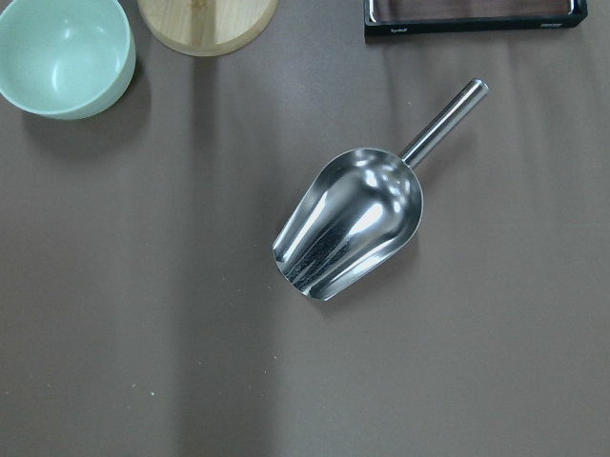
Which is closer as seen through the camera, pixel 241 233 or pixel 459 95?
pixel 459 95

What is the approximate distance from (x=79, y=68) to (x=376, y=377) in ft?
1.378

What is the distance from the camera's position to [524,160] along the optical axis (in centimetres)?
41.3

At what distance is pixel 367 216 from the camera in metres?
0.391

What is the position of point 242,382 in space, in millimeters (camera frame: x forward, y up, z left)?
(401, -141, 58)

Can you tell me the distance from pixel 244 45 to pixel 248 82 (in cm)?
3.9

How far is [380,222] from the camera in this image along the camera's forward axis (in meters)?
0.390

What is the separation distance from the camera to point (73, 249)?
42.8 cm

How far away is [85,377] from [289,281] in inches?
8.29

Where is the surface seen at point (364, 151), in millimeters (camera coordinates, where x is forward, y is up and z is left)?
(379, 65, -50)

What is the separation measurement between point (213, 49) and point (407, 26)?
0.631 feet

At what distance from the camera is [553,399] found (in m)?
0.382

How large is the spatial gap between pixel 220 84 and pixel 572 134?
342mm

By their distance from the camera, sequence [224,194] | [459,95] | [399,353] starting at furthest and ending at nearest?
[224,194] → [399,353] → [459,95]

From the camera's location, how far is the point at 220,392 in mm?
401

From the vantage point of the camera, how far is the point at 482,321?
1.296 ft

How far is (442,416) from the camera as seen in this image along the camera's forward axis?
38.6cm

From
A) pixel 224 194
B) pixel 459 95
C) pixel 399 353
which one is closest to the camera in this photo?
pixel 459 95

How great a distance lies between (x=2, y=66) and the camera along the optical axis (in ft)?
1.335

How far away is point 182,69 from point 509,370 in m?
0.423

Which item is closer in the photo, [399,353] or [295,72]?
[399,353]

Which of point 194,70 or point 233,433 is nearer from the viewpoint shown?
point 233,433

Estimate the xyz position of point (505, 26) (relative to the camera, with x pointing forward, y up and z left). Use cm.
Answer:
(42.6, 19.5, -19.3)
